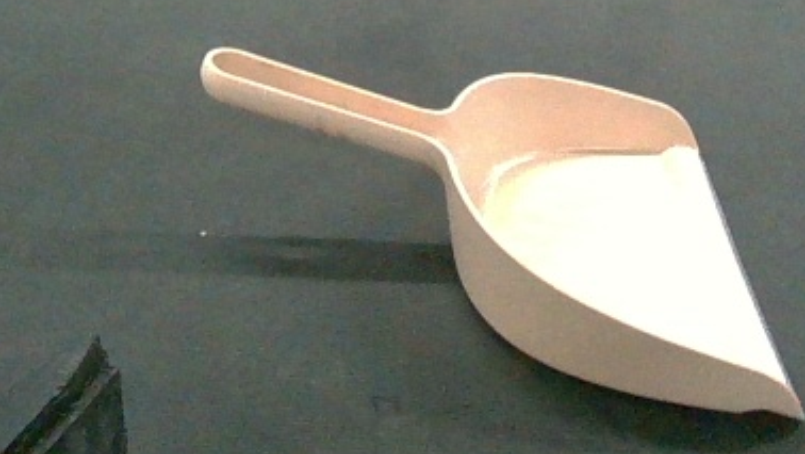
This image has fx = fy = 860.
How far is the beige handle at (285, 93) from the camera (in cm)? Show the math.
Actual size ≈ 12.0 cm
Opposite edges: (203, 67), (437, 141)
Size in pixels = √((437 − 203)² + (141 − 67)²) = 245 px
Distance from the camera = focal length × actual size ÷ size in pixels = 860 × 12.0 ÷ 245 = 42.1 cm
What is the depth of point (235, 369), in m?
0.380
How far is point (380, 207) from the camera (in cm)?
49.2
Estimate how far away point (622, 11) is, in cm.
80.2
